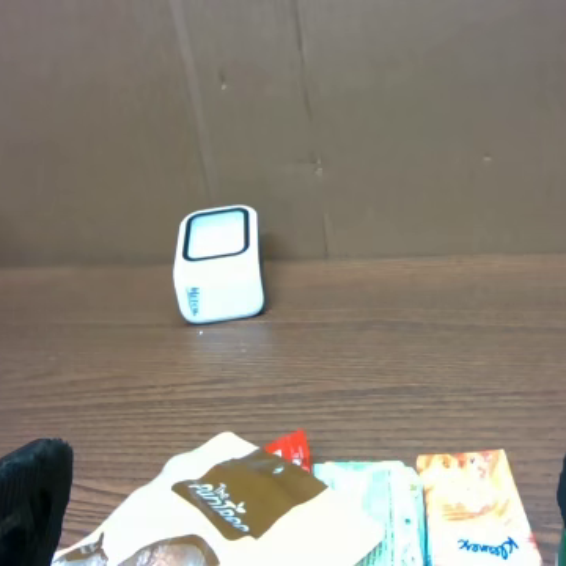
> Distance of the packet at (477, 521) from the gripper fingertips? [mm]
202 mm
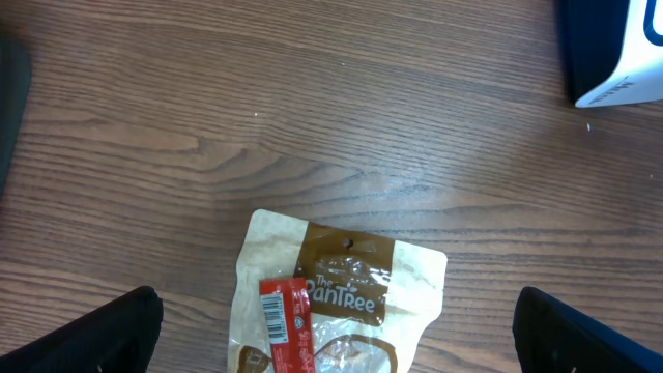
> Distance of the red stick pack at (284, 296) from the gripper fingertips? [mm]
145 mm
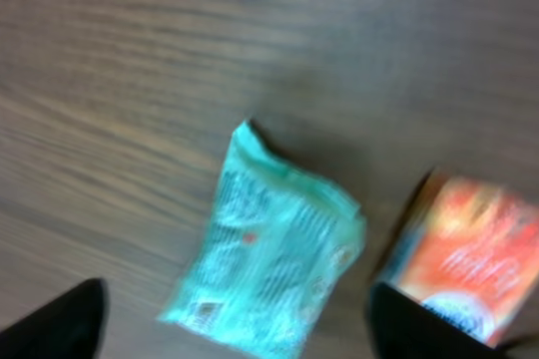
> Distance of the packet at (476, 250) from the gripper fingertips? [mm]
115 mm
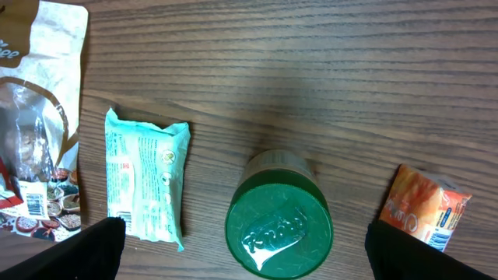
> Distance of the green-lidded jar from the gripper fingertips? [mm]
61 mm
